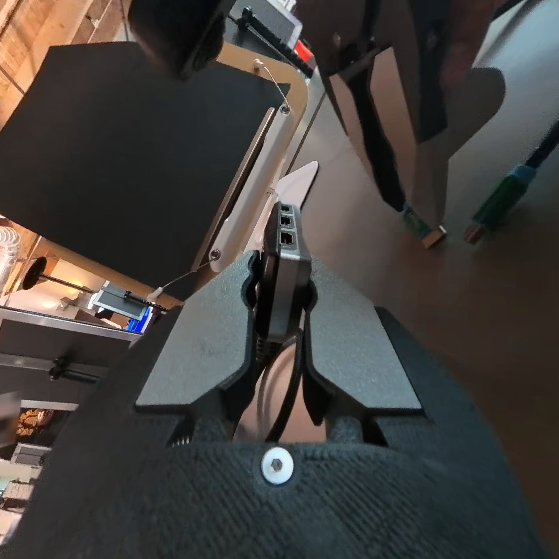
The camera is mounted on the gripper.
Question: Pick the farther one: pixel 77,78 or pixel 307,472.
Answer: pixel 77,78

Question: How far is pixel 307,472 to pixel 412,285? (in mm)
Answer: 158

Question: Ranking pixel 169,378 and pixel 224,227 by distance from the camera, which comes out farther?
Answer: pixel 224,227

Question: How much distance separates the camera from pixel 216,349? (in mm)
Answer: 78

